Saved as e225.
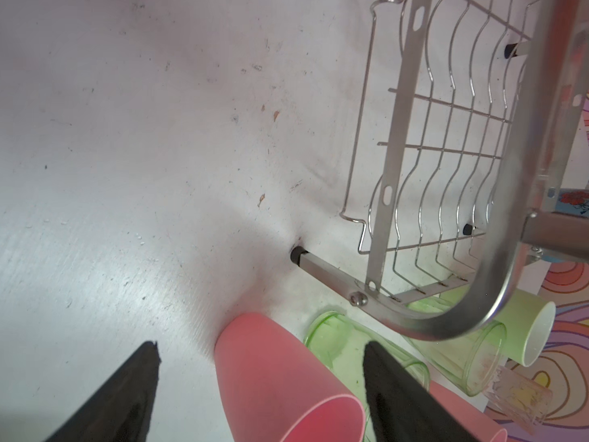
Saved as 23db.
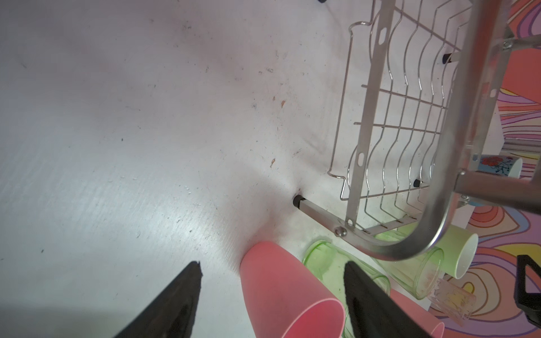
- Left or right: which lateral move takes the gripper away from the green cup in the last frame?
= left
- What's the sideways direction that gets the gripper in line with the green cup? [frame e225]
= right
